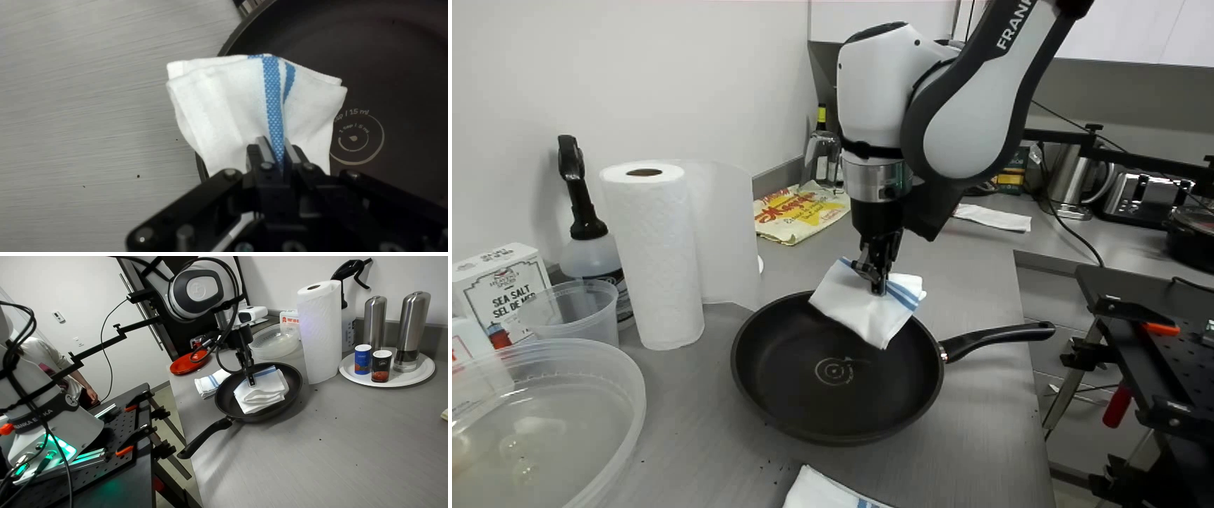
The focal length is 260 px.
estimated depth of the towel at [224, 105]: 16.5 cm
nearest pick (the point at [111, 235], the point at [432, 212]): the point at [432, 212]
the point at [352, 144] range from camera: 26.4 cm
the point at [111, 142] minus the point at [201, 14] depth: 6.5 cm
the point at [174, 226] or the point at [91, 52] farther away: the point at [91, 52]
